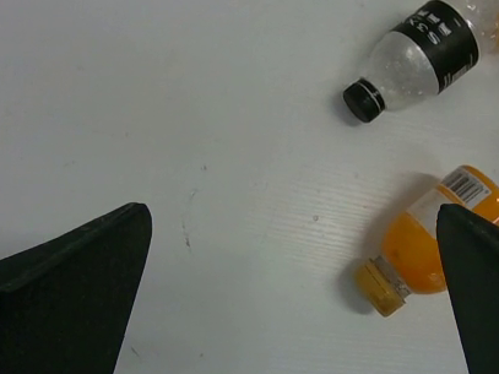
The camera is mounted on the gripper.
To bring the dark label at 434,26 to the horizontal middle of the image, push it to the left.
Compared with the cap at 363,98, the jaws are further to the left in the image.
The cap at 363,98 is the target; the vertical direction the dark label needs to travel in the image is down.
